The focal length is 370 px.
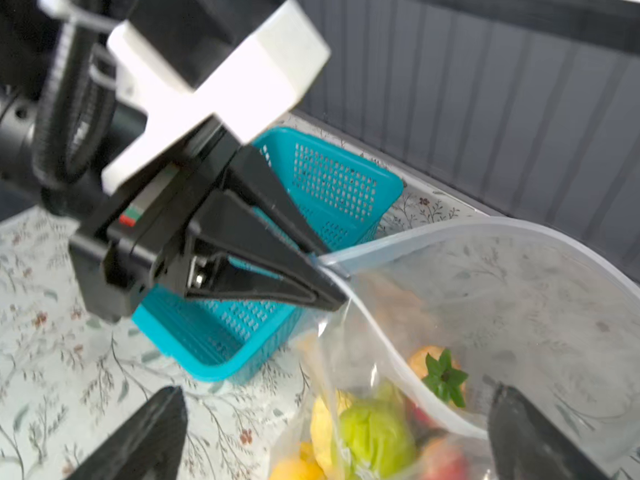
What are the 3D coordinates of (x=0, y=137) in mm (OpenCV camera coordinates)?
(-129, -40, 154)

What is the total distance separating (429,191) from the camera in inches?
26.01

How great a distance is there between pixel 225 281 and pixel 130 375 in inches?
14.09

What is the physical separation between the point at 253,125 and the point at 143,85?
0.113 ft

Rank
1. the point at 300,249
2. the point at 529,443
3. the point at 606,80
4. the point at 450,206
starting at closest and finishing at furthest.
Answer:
the point at 529,443 < the point at 300,249 < the point at 606,80 < the point at 450,206

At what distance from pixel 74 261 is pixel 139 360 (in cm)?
39.3

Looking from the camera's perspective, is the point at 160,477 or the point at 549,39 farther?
the point at 549,39

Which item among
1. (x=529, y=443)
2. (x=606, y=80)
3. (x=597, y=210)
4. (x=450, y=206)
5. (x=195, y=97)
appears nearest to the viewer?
(x=529, y=443)

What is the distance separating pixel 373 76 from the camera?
2.273 feet

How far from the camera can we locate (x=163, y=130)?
0.394ft

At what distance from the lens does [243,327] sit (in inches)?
19.77

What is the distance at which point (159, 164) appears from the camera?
155mm

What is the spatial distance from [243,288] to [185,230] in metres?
0.05

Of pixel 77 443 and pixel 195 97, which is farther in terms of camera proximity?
pixel 77 443

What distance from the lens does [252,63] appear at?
9.3 cm

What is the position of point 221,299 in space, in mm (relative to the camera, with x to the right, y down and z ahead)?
(-48, 26, 191)

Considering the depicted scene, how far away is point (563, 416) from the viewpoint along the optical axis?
0.41 m

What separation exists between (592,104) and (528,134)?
9.3cm

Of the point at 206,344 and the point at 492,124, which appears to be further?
the point at 492,124

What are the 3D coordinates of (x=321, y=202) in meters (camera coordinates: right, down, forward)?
(0.002, -0.064, 0.638)

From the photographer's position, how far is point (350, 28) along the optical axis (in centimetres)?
67.3

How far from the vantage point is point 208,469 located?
1.330 ft

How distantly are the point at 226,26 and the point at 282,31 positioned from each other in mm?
17
